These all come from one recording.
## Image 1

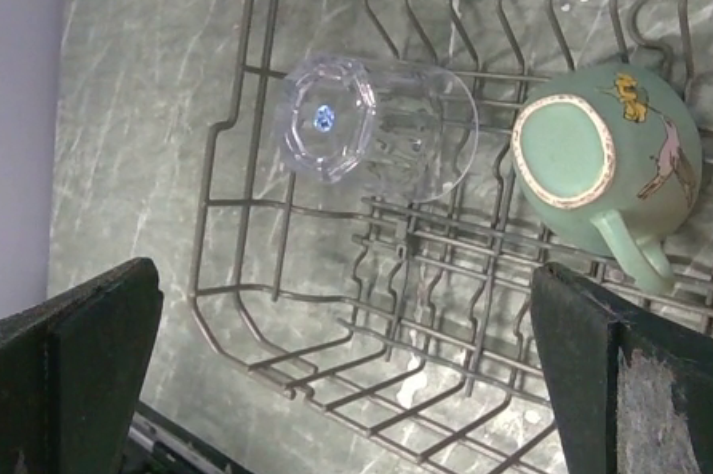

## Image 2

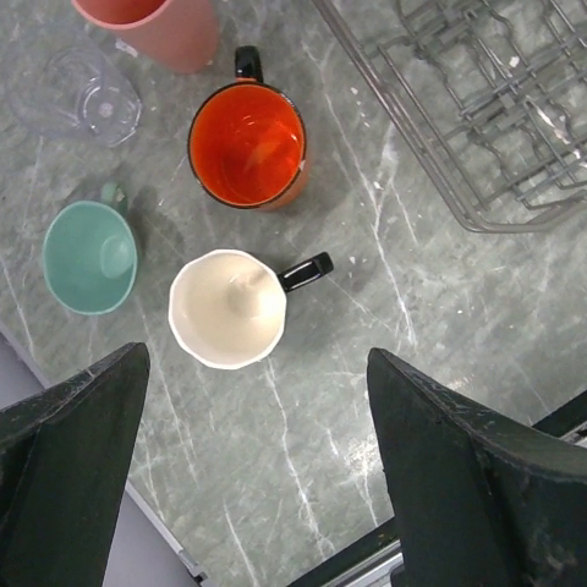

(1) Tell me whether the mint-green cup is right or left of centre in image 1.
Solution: right
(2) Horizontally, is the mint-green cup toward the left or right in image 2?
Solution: left
